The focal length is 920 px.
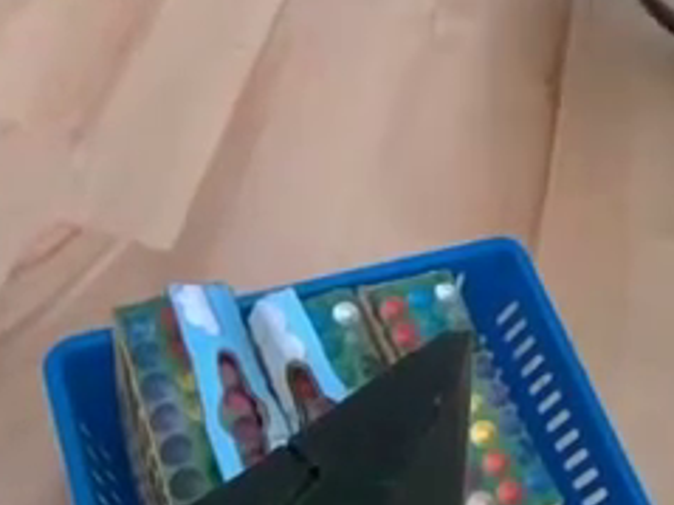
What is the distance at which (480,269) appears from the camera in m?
0.318

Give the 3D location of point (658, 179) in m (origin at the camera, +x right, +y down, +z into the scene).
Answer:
(0.154, -0.035, 0.420)

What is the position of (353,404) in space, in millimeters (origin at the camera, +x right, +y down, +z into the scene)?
(2, 14, 85)

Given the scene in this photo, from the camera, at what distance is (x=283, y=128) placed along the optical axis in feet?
1.301

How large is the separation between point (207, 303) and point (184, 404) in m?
0.024

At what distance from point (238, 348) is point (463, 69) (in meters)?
0.247

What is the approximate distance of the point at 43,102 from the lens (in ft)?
1.254

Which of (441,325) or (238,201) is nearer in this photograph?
(441,325)

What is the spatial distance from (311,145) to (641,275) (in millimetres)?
154

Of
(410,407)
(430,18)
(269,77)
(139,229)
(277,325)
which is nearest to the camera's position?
(410,407)

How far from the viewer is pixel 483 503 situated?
22.6cm

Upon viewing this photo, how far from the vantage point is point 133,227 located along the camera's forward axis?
36.2cm

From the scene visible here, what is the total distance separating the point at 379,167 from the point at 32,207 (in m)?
0.132

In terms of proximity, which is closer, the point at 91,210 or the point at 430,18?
the point at 91,210

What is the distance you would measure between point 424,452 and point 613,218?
0.347 metres

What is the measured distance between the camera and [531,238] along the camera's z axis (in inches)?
15.33

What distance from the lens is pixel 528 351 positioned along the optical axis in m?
0.312

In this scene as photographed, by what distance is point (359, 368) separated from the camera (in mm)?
231

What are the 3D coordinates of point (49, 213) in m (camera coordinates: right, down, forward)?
(-0.101, -0.015, 0.359)

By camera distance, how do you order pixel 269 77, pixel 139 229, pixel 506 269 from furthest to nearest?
pixel 269 77
pixel 139 229
pixel 506 269

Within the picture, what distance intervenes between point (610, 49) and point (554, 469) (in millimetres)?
251

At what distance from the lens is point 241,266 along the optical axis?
1.180 feet
